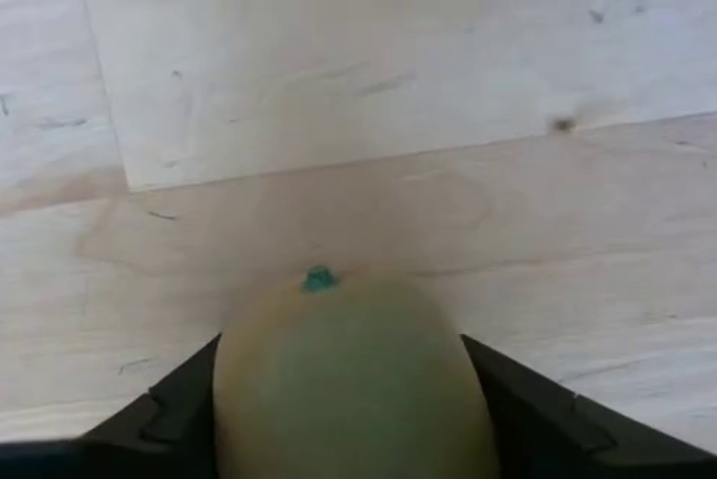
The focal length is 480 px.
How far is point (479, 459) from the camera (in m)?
0.08
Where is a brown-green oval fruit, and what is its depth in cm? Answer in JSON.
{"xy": [347, 396], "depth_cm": 7.4}
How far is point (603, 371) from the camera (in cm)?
12.4
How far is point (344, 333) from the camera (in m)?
0.08
